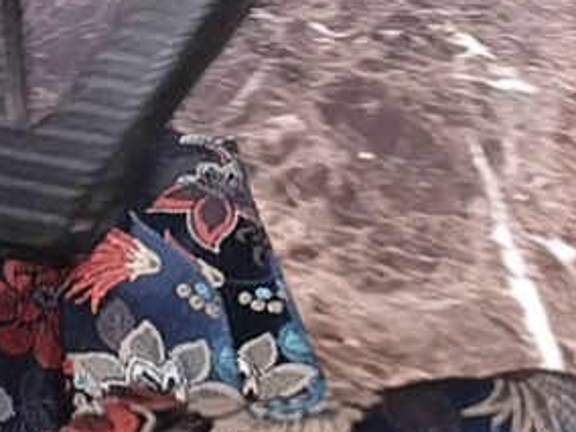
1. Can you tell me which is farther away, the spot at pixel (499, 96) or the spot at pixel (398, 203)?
The spot at pixel (499, 96)
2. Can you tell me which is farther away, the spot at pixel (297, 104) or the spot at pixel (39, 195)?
The spot at pixel (297, 104)
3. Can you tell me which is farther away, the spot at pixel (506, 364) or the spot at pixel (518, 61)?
The spot at pixel (518, 61)
